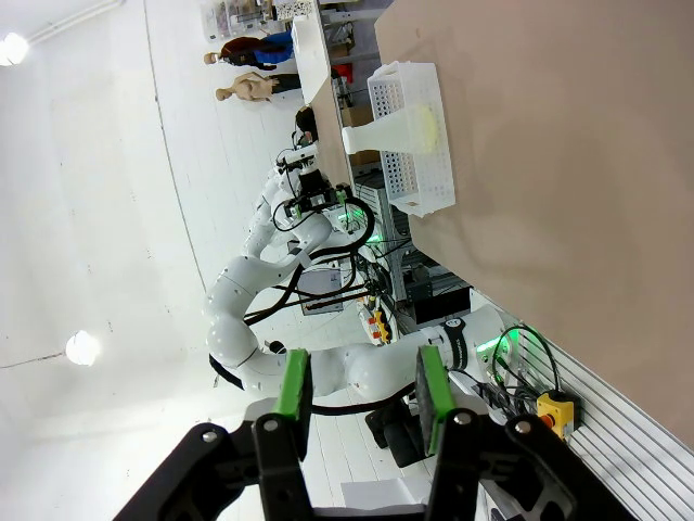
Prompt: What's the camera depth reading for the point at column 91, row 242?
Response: 371cm.

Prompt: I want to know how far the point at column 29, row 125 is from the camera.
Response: 315cm.

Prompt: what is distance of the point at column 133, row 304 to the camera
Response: 400cm.

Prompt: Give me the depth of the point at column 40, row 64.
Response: 298cm.

